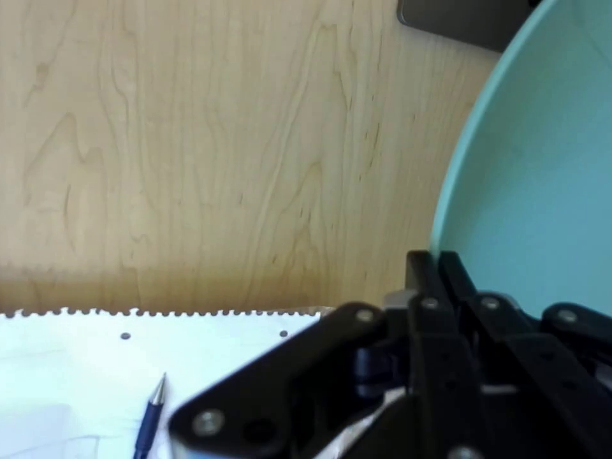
the plate located at 604,172 → the spot at pixel 275,122 length: 21.4 centimetres
camera range to the spot at pixel 69,155: 30.0 centimetres
